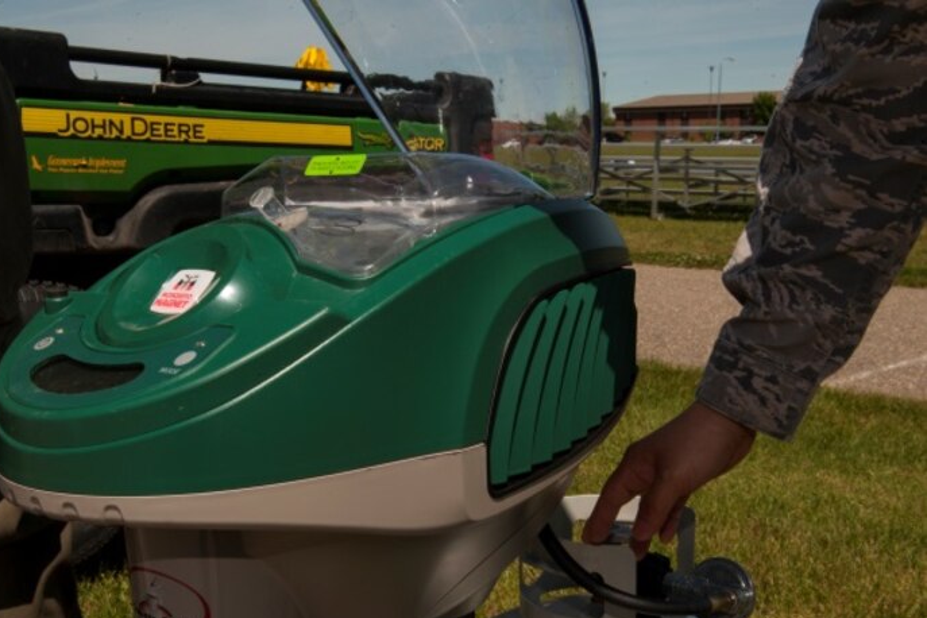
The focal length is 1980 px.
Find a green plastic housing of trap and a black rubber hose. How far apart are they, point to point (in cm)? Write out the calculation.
Green plastic housing of trap: at (325, 344), depth ≈ 164.8 cm
Black rubber hose: at (614, 591), depth ≈ 206.9 cm
Difference across the image ≈ 38.3 cm
Depth difference = 206.9 - 164.8 = 42.1 cm
Total distance = √(difference across the image² + depth difference²) = √(38.3² + 42.1²) = 56.9 cm
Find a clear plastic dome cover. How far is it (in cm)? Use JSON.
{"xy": [374, 201], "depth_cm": 187.4}
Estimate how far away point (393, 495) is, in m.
1.690
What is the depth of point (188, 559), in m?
1.758
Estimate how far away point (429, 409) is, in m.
1.699
